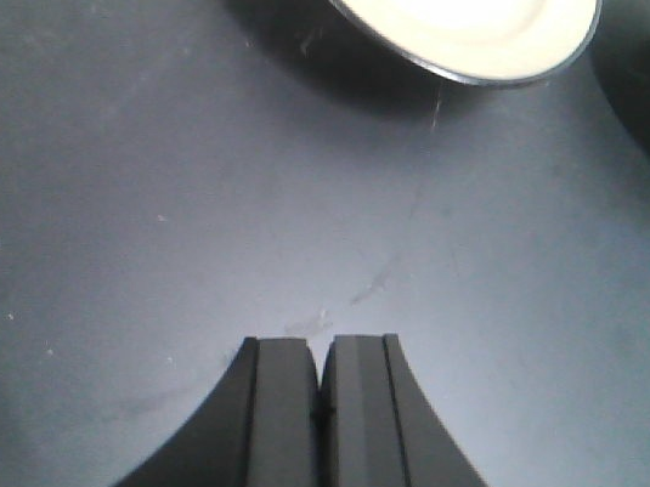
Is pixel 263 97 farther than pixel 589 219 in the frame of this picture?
No

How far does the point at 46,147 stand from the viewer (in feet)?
0.880

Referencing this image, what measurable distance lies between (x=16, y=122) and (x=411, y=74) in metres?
0.222

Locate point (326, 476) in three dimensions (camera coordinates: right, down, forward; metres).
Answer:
(0.000, 0.031, 0.082)

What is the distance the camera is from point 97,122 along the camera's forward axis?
28.1 cm

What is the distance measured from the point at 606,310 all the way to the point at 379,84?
0.639 feet

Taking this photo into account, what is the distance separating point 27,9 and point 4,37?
0.77 inches

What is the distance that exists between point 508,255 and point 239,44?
196 millimetres

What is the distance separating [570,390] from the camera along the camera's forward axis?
0.344 metres

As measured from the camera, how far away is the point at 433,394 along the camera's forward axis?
311 millimetres

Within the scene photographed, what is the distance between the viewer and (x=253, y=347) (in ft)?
0.398

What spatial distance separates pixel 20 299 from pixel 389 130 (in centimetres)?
21.2

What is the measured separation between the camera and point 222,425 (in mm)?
91

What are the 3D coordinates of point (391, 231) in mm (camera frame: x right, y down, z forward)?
(37, -7, 330)

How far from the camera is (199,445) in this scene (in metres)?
0.084

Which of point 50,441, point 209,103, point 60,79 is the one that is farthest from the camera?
point 209,103

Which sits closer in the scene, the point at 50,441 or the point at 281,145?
the point at 50,441

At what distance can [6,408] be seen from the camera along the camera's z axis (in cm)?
23.4

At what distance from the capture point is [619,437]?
0.347m

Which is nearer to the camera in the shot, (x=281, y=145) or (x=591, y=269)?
(x=281, y=145)

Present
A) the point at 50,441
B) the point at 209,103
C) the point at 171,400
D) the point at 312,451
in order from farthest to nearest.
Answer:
the point at 209,103, the point at 171,400, the point at 50,441, the point at 312,451

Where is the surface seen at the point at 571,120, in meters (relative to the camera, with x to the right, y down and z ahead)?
(0.168, -0.084, 0.414)
